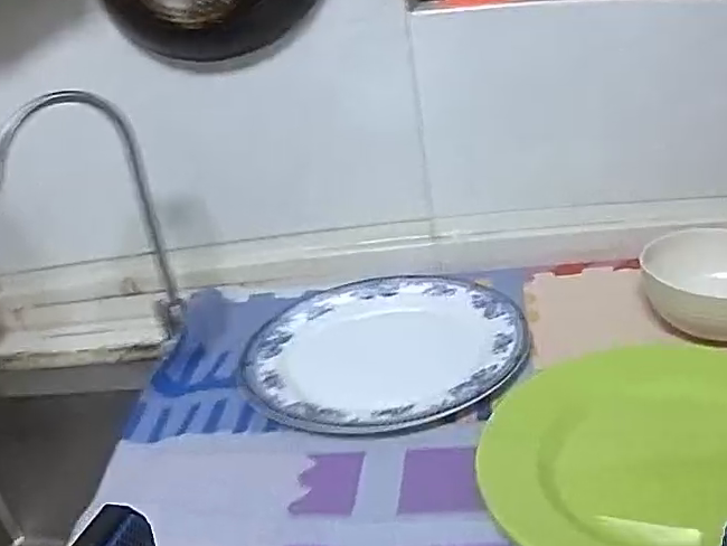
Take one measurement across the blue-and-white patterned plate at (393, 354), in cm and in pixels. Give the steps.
Real span ≈ 21.3 cm
Opposite edges: (242, 379), (527, 331)
Span in pixels = √((527 - 242)² + (379 - 331)²) = 289 px
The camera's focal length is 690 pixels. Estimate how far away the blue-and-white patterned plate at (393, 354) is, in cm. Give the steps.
Distance from the camera = focal length × real span / span in pixels = 690 × 21.3 / 289 = 50.9 cm
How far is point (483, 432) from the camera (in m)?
0.391
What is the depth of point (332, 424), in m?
0.433
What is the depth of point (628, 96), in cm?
55.6
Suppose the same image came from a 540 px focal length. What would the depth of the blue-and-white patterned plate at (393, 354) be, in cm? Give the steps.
Distance from the camera = focal length × real span / span in pixels = 540 × 21.3 / 289 = 39.8 cm
